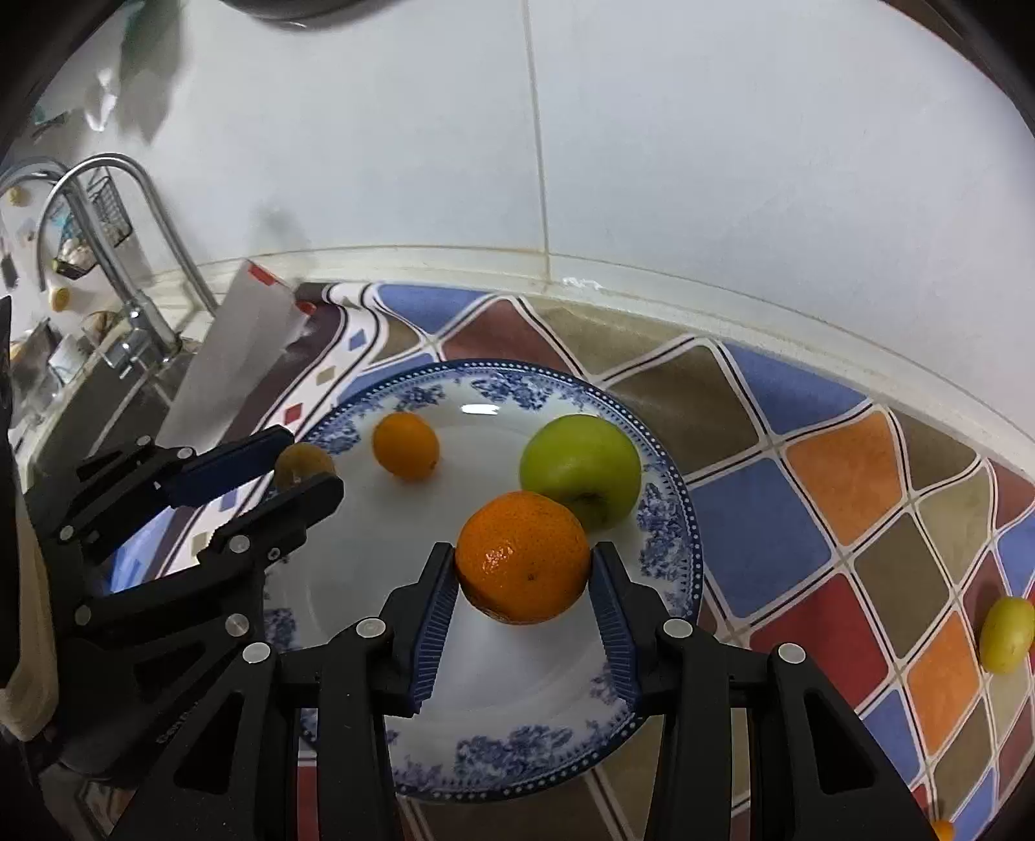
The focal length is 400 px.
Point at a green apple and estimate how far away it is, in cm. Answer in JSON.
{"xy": [581, 469], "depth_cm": 14.4}
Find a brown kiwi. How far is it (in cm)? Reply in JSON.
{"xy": [303, 460], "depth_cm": 13.7}
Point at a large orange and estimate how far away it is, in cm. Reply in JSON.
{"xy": [523, 557], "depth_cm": 10.1}
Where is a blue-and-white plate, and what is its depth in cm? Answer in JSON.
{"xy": [667, 516], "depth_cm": 16.3}
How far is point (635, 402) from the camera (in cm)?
20.7
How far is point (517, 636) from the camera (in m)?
0.149
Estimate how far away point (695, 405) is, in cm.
19.6
